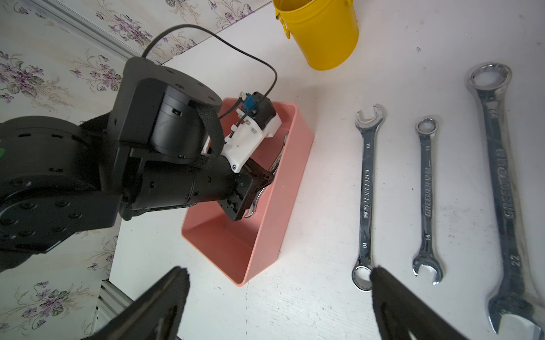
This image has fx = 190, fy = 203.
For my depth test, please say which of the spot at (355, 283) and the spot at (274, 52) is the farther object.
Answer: the spot at (274, 52)
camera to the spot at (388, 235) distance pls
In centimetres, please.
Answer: about 24.0 cm
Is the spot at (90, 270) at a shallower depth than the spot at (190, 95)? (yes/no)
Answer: no
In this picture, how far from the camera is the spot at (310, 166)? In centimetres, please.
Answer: about 31.1 cm
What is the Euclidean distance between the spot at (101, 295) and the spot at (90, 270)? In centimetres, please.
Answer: about 8.2 cm
